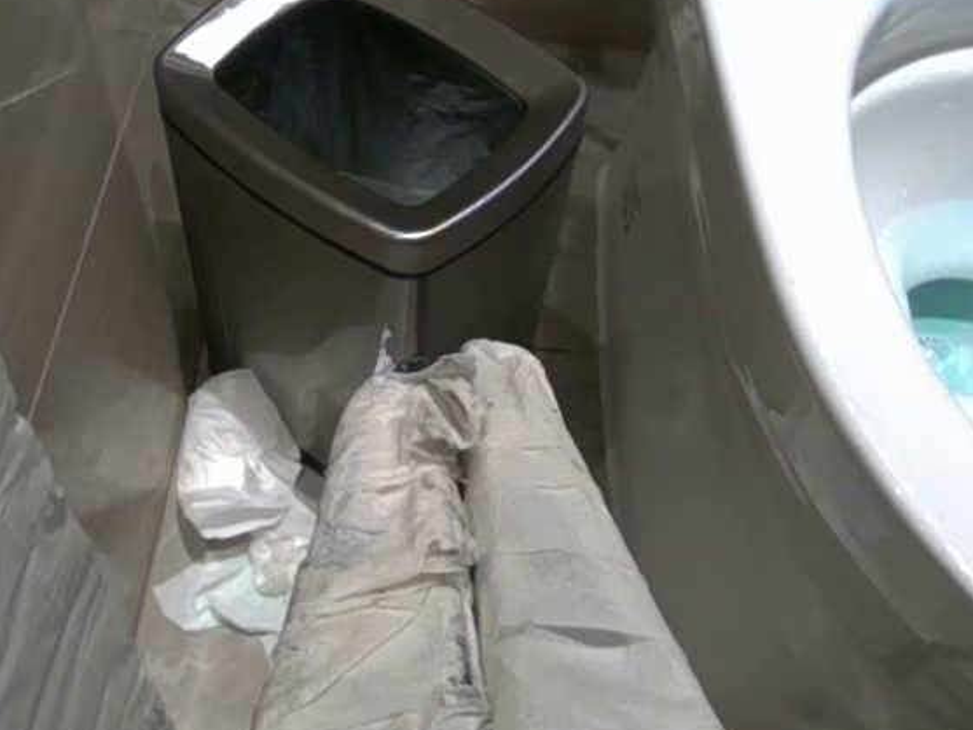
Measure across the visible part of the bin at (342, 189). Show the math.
Actual size ~ 26.1 cm
Endpoints: (194, 274), (561, 64)
Size in pixels = sqrt((561 - 194)**2 + (274 - 64)**2) = 423 px
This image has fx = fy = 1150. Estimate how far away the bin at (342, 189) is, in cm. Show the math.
Depth = focal length * actual size / size in pixels = 1150 * 26.1 / 423 = 71.0 cm
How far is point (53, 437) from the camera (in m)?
0.587
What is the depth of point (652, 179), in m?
0.801
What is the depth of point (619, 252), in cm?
88.4
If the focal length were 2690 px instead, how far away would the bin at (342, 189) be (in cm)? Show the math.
Depth = focal length * actual size / size in pixels = 2690 * 26.1 / 423 = 166.0 cm
